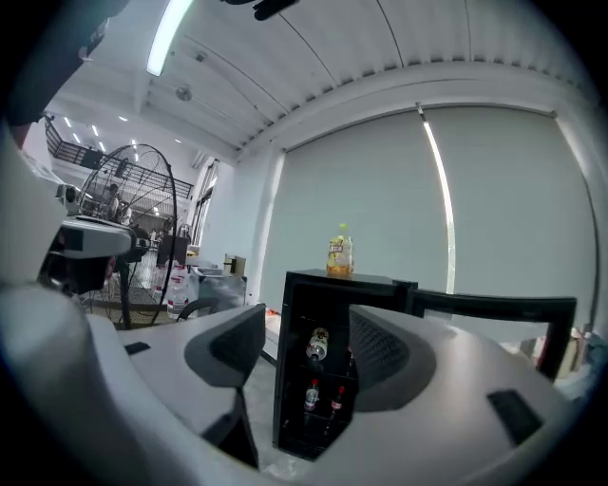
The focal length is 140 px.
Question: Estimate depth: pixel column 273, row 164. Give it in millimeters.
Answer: I'd say 1955 millimeters.

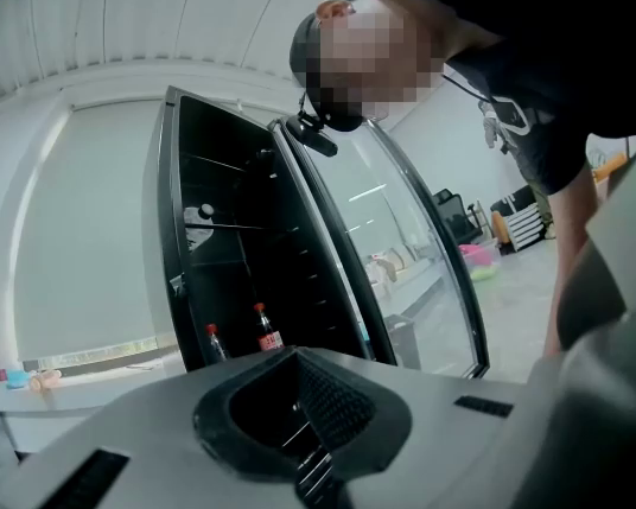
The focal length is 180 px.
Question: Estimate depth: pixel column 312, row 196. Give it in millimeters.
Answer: I'd say 483 millimeters.

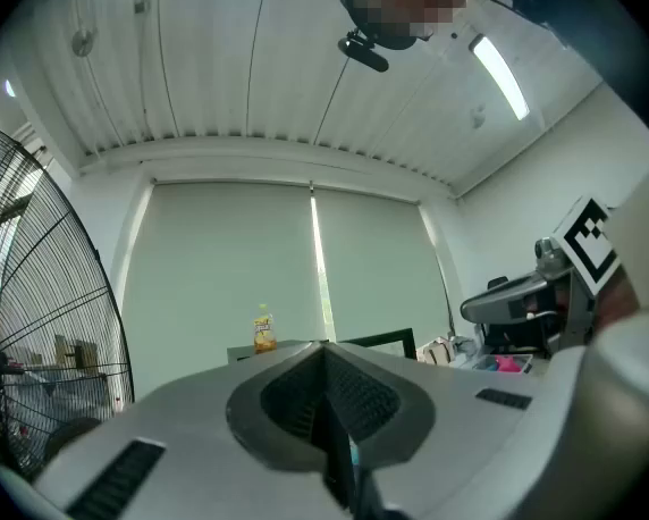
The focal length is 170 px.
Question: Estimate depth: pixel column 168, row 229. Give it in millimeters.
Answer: I'd say 1294 millimeters.

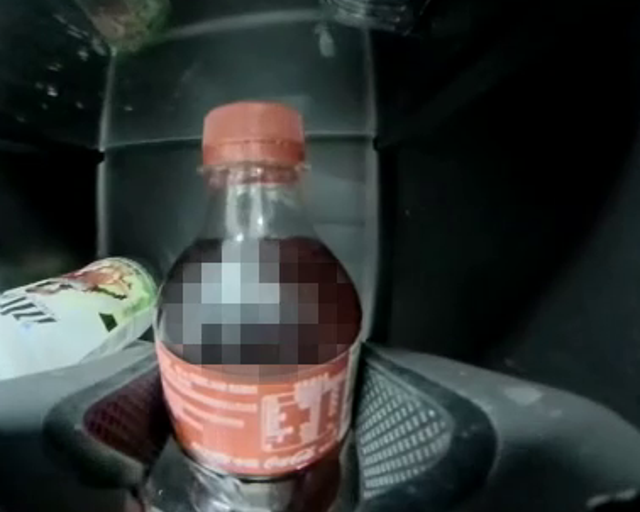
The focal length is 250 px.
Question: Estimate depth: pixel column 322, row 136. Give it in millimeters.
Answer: I'd say 228 millimeters.

